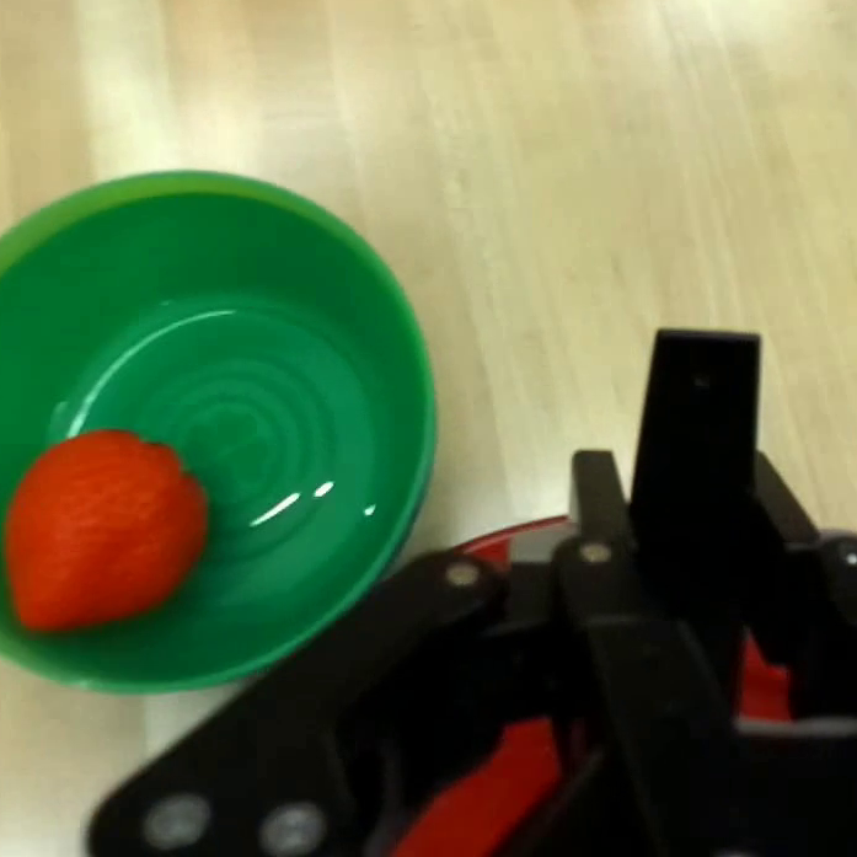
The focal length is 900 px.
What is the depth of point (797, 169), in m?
0.28
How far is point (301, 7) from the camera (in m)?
0.30
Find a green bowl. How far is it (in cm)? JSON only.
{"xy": [182, 314], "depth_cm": 25.5}
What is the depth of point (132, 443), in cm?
20.3
